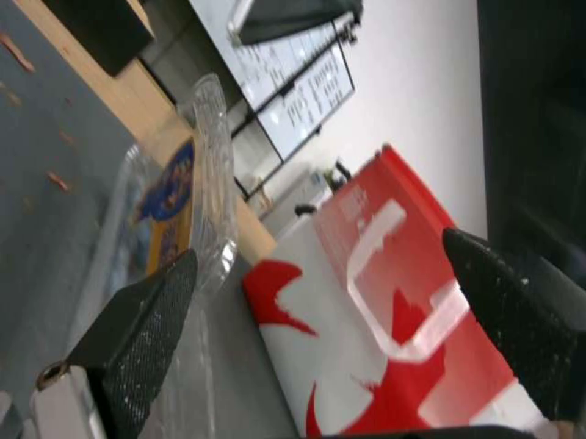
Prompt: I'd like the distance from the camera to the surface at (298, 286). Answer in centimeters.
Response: The surface at (298, 286) sits about 43.2 centimeters away.

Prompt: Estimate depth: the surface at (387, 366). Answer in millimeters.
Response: That's 365 millimeters.

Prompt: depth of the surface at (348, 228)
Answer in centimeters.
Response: Estimated at 42.2 centimeters.

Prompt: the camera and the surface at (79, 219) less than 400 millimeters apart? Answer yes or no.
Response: Yes.

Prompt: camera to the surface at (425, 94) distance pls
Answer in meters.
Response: The depth is 3.153 meters.

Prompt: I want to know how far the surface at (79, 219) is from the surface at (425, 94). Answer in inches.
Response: My estimate is 136.8 inches.

